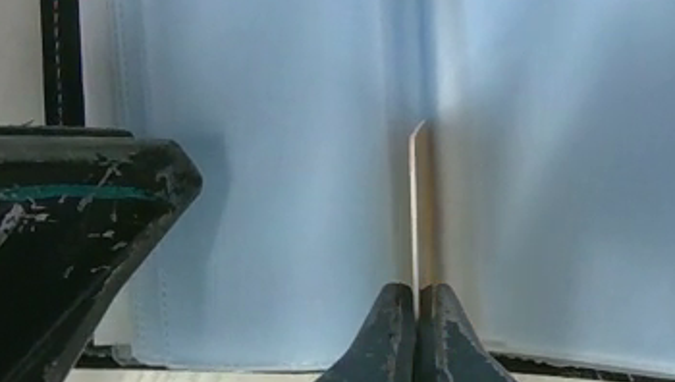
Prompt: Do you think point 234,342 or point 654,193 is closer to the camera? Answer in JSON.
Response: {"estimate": "point 654,193"}

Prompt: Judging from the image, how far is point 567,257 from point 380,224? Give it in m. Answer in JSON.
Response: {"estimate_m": 0.037}

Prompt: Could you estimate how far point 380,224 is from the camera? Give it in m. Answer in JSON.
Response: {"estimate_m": 0.165}

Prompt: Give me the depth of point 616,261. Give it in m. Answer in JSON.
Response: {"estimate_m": 0.153}

